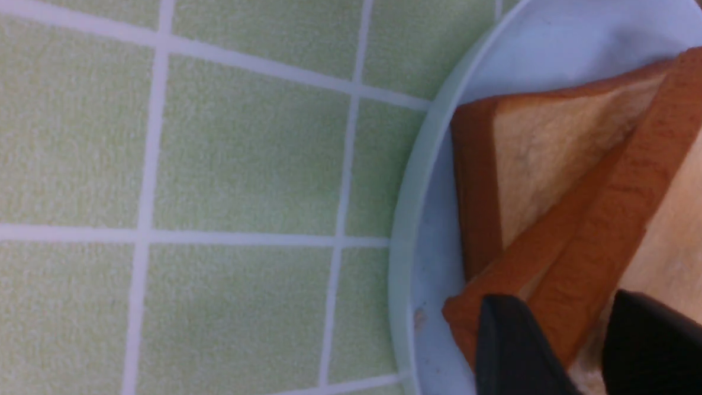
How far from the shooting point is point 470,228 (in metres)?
0.159

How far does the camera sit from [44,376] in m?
0.107

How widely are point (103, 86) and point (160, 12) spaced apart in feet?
0.064

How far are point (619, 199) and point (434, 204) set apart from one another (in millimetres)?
48

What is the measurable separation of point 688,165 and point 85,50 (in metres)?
0.140

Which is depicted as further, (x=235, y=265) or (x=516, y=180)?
(x=516, y=180)

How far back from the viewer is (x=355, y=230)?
5.75 inches

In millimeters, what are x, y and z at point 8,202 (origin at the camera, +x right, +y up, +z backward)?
(-64, -1, -101)

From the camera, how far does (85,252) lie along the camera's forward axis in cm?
10.9

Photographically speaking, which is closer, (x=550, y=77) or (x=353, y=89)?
(x=353, y=89)

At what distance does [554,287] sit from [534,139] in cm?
4.6

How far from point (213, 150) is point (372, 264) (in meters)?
0.055

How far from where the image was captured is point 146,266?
4.56 inches

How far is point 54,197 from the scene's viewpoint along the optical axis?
10.5 cm

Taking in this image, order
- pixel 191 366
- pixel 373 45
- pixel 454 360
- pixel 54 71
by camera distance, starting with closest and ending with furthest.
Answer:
1. pixel 54 71
2. pixel 191 366
3. pixel 373 45
4. pixel 454 360

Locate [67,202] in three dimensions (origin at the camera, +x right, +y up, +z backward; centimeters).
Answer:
(-5.6, -0.1, -10.6)

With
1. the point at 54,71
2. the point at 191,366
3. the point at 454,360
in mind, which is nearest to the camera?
the point at 54,71

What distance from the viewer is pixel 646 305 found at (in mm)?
107

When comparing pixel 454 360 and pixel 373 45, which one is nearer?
pixel 373 45

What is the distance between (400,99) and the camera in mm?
151

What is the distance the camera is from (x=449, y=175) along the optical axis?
15.8 cm

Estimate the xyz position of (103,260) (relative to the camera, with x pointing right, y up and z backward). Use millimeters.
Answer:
(-51, -13, -111)

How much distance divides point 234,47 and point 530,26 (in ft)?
0.307
